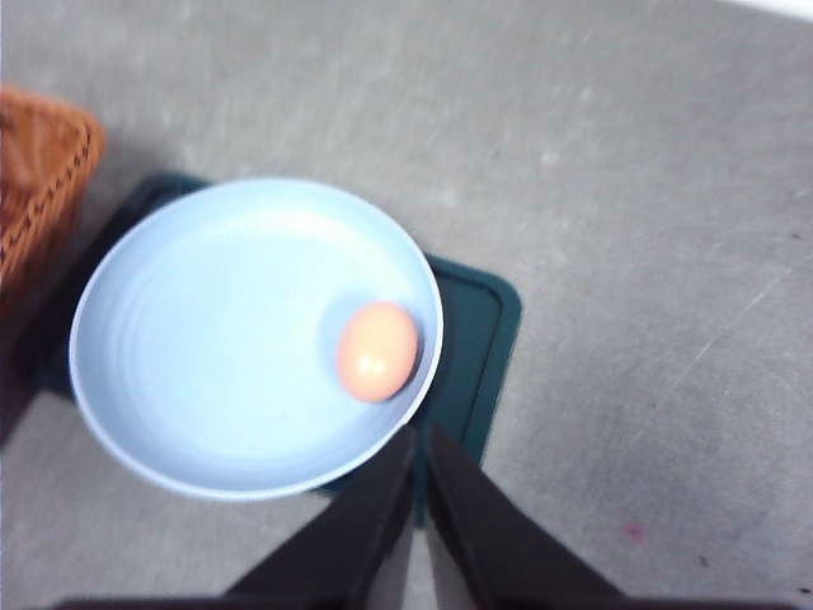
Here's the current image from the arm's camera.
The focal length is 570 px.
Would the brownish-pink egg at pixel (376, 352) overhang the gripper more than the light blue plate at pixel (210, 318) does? no
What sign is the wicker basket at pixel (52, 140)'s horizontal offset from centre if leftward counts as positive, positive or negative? positive
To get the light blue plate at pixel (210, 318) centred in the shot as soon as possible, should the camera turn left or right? left
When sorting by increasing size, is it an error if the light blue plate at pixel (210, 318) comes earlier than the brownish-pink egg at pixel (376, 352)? yes
